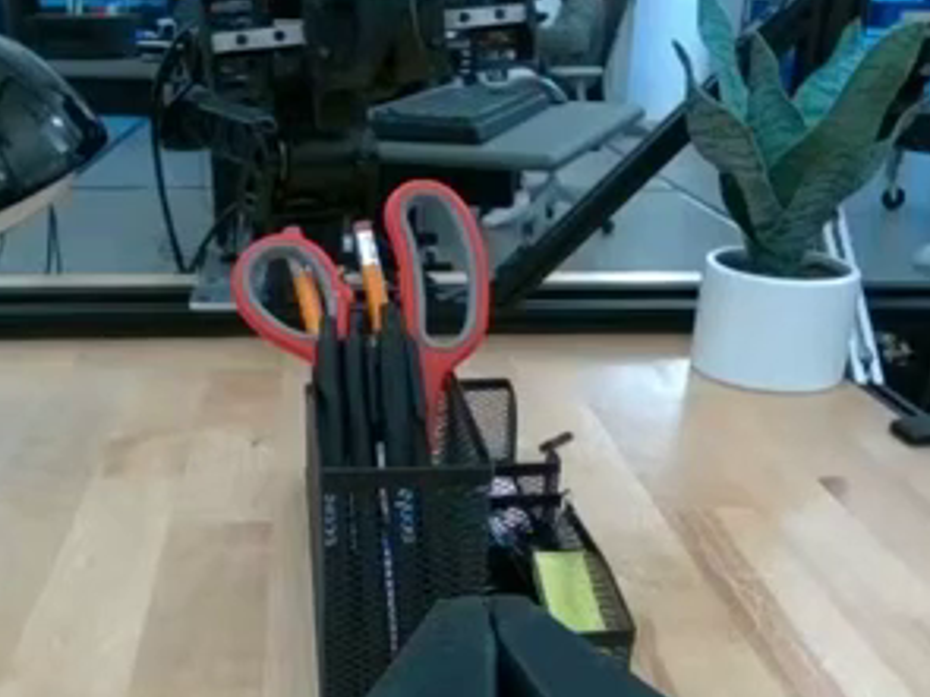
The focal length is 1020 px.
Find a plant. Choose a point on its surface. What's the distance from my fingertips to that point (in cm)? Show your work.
Where the fingertips would meet: pixel (478, 631), depth: about 11.0 cm
Plant: pixel (799, 146), depth: about 60.6 cm
Ahead = object depth - fingertip depth = 60.6 - 11.0 = 49.6 cm
Right of the fingertips: about 23.8 cm
Down from the fingertips: about -20.2 cm
Total distance = sqrt(ahead^2 + right^2 + down^2) = sqrt(49.6^2 + 23.8^2 + (-20.2)^2) = 58.6 cm
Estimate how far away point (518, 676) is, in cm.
8.8
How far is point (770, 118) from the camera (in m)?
0.625
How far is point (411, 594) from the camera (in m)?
0.323
